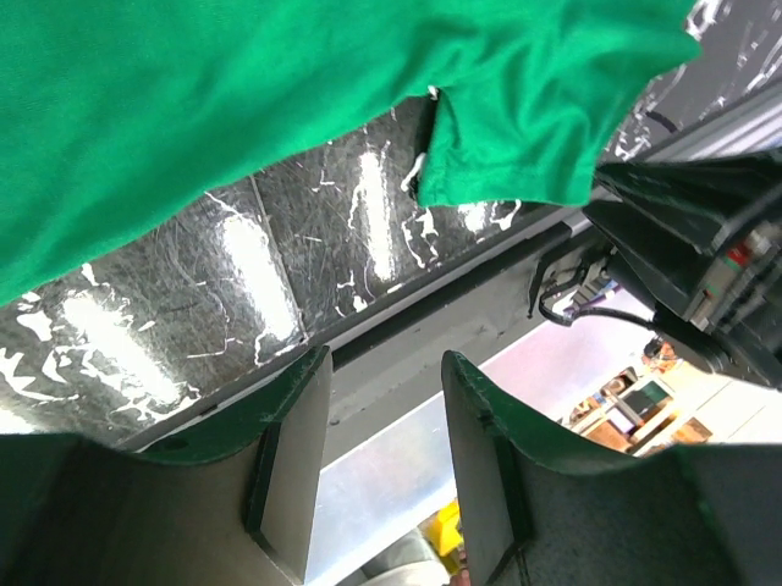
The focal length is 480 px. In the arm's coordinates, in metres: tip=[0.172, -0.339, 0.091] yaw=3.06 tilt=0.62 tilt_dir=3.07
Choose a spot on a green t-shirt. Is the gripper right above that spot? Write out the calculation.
Green t-shirt: pixel (244, 109)
Going straight down, the gripper lands at: (274, 223)
Gap right in the picture ≈ -0.003 m
Gap up in the picture ≈ 0.053 m
Picture right, in the arm's axes = (cos(yaw), sin(yaw)) = (cos(3.06), sin(3.06)) = (-0.997, 0.082)
Picture up, in the arm's axes = (-sin(yaw), cos(yaw)) = (-0.082, -0.997)
Move = gap right × picture right + gap up × picture up = -0.003 × (-0.997, 0.082) + 0.053 × (-0.082, -0.997) = (-0.001, -0.053) m
Target = tip + move = (0.172, -0.339) + (-0.001, -0.053) = (0.171, -0.392) m
Length of the move = √((-0.001)² + (-0.053)²) = 0.053 m
Lined up (within 0.02 m)? 0.053 ≥ 0.02, so no
